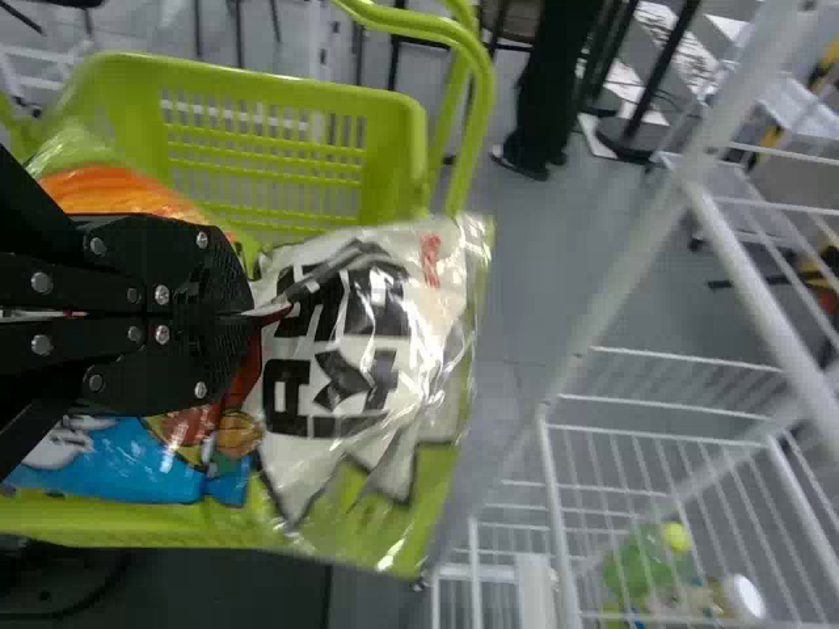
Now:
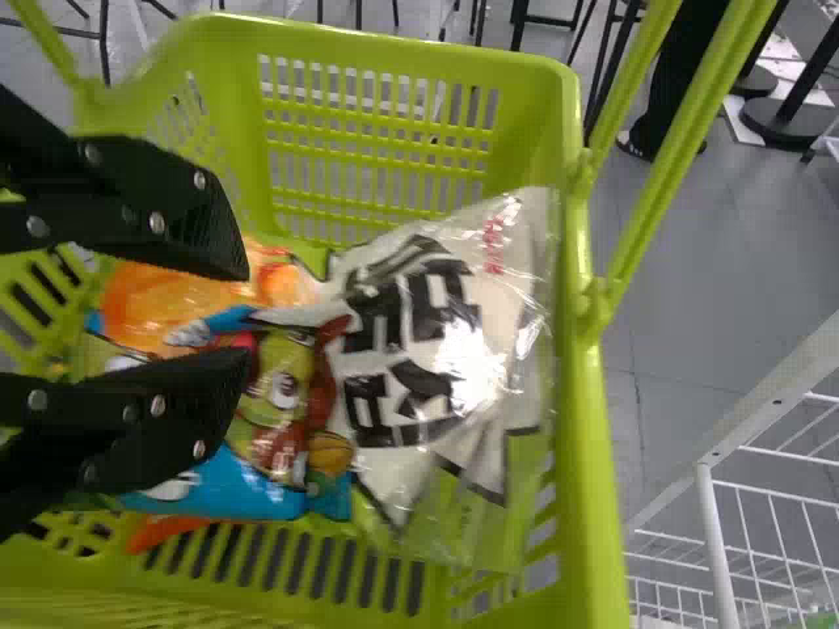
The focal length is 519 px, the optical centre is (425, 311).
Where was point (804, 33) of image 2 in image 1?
[642, 61]
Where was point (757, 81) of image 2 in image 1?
[606, 103]
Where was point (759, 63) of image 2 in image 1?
[607, 86]
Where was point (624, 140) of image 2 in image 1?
[498, 154]
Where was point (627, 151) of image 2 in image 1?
[500, 163]
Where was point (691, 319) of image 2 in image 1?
[560, 311]
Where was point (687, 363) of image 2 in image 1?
[558, 350]
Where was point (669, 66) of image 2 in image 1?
[529, 88]
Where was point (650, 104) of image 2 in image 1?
[517, 122]
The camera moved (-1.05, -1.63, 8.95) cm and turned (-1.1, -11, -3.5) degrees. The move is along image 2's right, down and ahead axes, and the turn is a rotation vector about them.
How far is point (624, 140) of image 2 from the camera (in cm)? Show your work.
In image 1: (498, 154)
Lens distortion: small
Without the rotation = (498, 154) rotated by (1.1, 11, 3.5) degrees = (615, 143)
Shift in x = 615 - 624 = -9 px, too small to triangulate
Estimated depth ~ 188.6 cm
